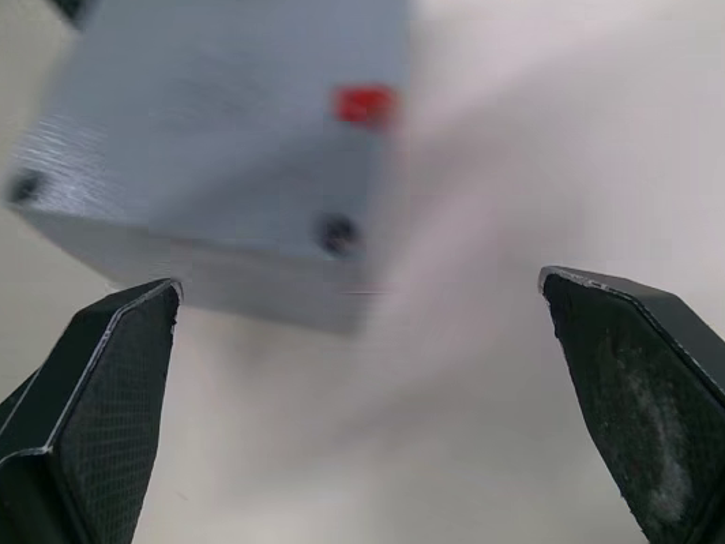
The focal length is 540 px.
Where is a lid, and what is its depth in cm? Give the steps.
Location: (228, 98)
Opposite edges: (68, 58), (392, 111)
Span in pixels = √((392 - 68)² + (111 - 58)²) = 328 px
Actual span ≈ 7.2 cm
Depth = focal length · actual span / span in pixels = 540 · 7.2 / 328 = 11.9 cm
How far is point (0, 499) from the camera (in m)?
0.055
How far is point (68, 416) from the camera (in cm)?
6.0
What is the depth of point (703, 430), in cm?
6.2
